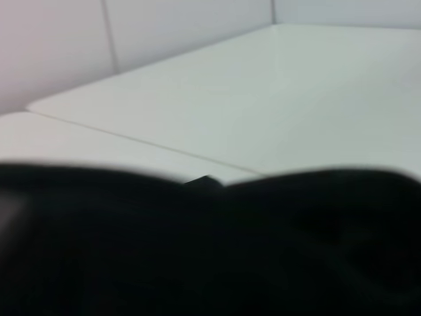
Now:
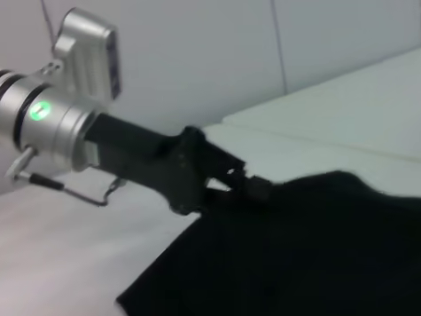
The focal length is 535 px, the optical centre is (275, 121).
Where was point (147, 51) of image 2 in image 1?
out of view
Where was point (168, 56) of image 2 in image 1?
out of view
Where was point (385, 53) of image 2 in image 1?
[234, 30]
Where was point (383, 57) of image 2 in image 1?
[231, 34]
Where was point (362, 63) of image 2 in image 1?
[208, 40]
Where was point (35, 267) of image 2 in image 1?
out of view
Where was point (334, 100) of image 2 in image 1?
[170, 86]
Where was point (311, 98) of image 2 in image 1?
[144, 82]
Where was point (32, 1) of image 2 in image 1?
out of view
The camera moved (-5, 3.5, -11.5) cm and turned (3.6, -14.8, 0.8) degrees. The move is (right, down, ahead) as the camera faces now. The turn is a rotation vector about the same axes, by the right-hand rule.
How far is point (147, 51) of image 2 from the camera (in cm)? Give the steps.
Same point in image 1: out of view, so can't triangulate
Estimated depth ≈ 89.2 cm
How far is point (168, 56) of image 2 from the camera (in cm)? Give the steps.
Same point in image 1: out of view, so can't triangulate
Estimated depth ≈ 91.5 cm
